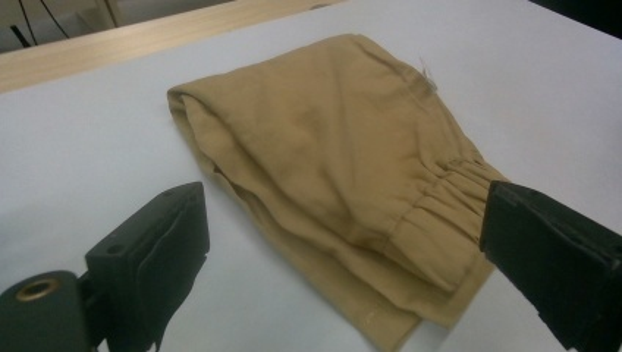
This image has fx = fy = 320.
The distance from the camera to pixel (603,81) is 32.7 cm.
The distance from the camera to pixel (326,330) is 16.0 cm.
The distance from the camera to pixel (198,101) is 21.8 cm.
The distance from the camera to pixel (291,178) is 19.0 cm.
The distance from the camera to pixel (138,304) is 6.1 cm.
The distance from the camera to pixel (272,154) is 19.6 cm.
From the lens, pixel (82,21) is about 123.0 cm away.
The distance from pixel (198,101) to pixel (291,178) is 8.8 cm.
